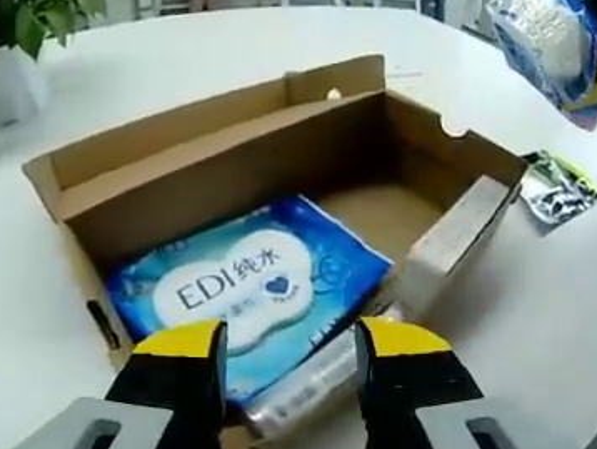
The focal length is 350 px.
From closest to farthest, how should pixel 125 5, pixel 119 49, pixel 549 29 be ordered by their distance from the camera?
pixel 549 29 → pixel 119 49 → pixel 125 5

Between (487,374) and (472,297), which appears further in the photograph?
(472,297)

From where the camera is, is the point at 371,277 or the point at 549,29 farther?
the point at 371,277

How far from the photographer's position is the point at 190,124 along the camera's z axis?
1.160 ft

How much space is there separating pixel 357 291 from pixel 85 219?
0.177 m

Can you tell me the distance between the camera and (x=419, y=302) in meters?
0.211

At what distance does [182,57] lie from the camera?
59.0 centimetres

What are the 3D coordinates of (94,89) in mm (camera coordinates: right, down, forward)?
(-346, -214, 489)

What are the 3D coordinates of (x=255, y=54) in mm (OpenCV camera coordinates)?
(-81, -319, 608)

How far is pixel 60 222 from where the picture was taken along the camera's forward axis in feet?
0.546

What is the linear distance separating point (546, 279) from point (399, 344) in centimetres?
25.8

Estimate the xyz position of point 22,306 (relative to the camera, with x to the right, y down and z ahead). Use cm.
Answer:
(-21.9, 7.7, 21.6)

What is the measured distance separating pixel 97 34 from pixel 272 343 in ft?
3.169

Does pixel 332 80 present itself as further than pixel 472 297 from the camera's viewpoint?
Yes

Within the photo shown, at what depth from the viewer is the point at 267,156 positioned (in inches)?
10.04

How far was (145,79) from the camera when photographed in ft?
1.692

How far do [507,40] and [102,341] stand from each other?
1.139ft

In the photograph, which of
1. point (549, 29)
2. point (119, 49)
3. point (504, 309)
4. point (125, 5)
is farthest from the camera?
point (125, 5)

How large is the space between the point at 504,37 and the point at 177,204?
0.251 metres

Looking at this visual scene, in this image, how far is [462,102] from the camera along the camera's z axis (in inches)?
19.95

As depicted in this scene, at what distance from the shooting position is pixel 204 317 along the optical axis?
205 mm

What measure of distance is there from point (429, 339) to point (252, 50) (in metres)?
0.659

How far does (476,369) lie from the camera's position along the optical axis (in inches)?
8.32
